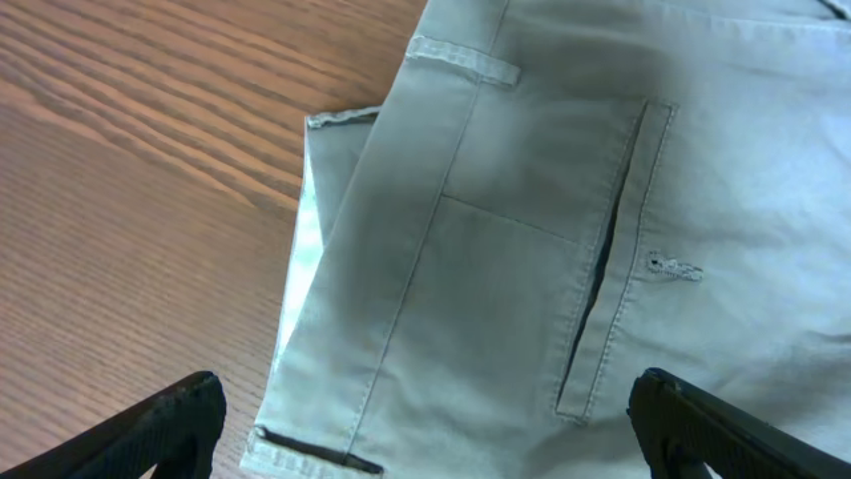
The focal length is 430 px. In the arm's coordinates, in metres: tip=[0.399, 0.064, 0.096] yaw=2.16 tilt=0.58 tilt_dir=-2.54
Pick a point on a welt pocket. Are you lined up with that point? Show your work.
Welt pocket: pixel (605, 268)
Spot straight below the gripper: (427, 350)
Gap right in the picture ~ 0.071 m
Gap up in the picture ~ 0.033 m
Picture right, in the arm's axes = (cos(yaw), sin(yaw)) = (cos(2.16), sin(2.16)) = (-0.556, 0.831)
Picture up, in the arm's axes = (-sin(yaw), cos(yaw)) = (-0.831, -0.556)
Move = gap right * picture right + gap up * picture up = 0.071 * (-0.556, 0.831) + 0.033 * (-0.831, -0.556) = (-0.067, 0.041) m
Goal = tip + move = (0.399, 0.064) + (-0.067, 0.041) = (0.332, 0.105) m
Distance to move = sqrt((-0.067)**2 + 0.041**2) = 0.079 m
Lined up (within 0.02 m)? 0.079 >= 0.02, so no
